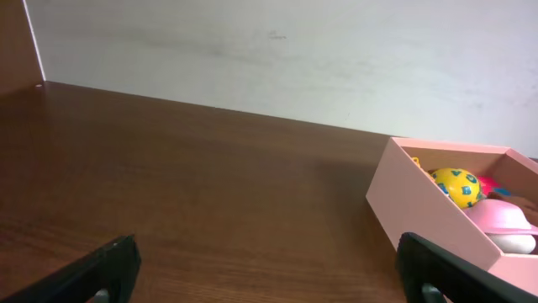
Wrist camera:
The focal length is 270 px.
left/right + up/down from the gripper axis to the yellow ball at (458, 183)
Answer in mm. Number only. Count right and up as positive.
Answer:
(242, -117)
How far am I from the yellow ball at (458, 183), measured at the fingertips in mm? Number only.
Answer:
350
